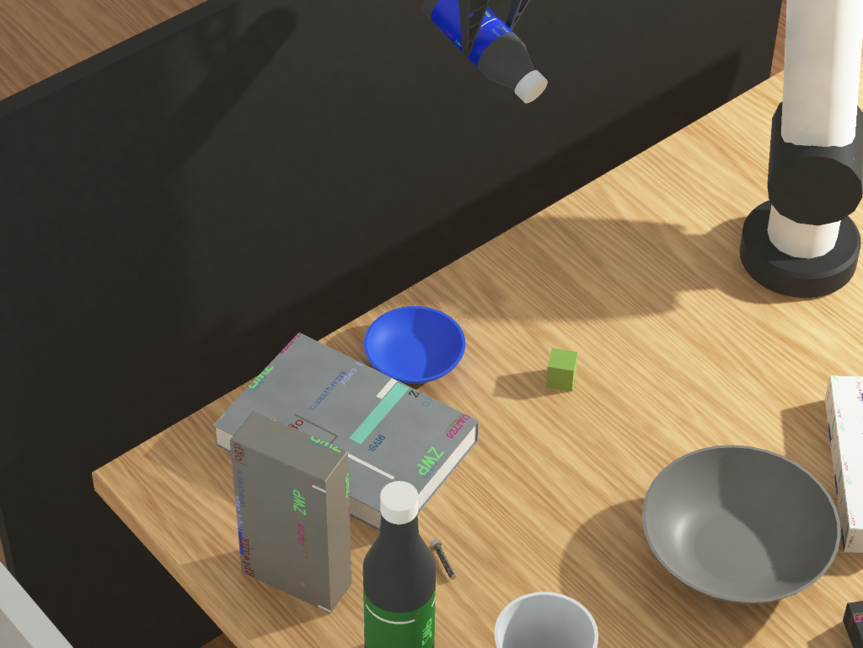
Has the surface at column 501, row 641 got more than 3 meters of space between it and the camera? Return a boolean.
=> False
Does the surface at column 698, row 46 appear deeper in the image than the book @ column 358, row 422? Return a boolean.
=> True
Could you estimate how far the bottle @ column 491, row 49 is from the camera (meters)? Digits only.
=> 2.08
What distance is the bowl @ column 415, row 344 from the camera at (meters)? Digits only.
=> 2.16
